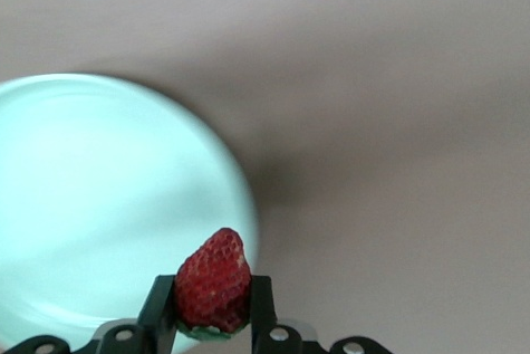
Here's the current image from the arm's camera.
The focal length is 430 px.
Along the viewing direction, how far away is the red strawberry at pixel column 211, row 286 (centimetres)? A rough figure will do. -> Roughly 14 centimetres from the viewpoint.
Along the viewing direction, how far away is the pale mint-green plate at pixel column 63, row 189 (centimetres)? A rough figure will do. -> Roughly 27 centimetres from the viewpoint.
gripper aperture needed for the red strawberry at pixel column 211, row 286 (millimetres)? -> Just about 26 millimetres.
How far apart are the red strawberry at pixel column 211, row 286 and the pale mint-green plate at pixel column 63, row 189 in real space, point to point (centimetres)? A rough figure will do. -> Somewhere around 16 centimetres.
